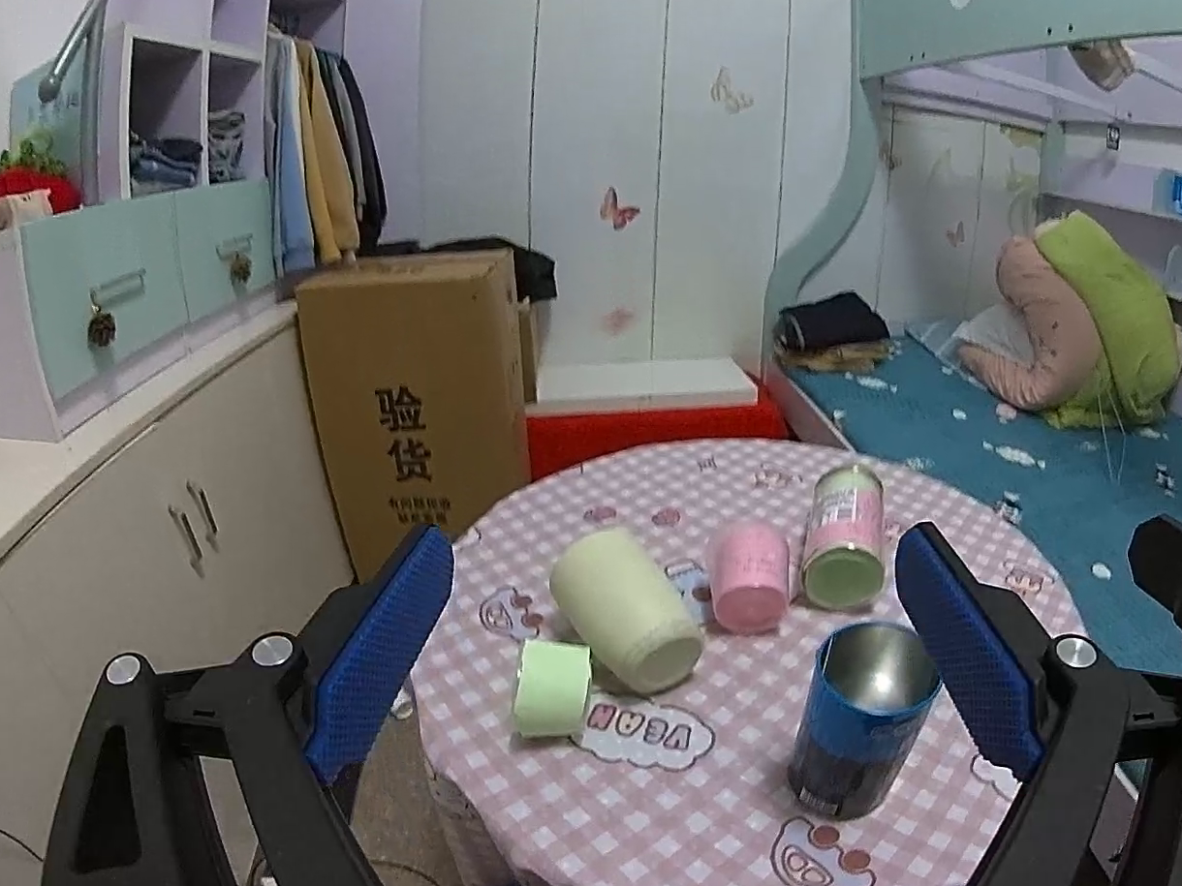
Operator: Shifting my gaze from the blue cup at <862, 717> to the pale green cup at <625, 621> in this shot, do my eyes move left or right?
Robot: Left
Operator: When rendering a z-buffer whose values increase with distance from the camera, which has the larger value, the pale green cup at <625, 621> or the blue cup at <862, 717>?
Robot: The pale green cup
Operator: If a fog effect that thickens with distance were added to this image, which of the blue cup at <862, 717> or the pale green cup at <625, 621> would stay more clearly visible?
Robot: The blue cup
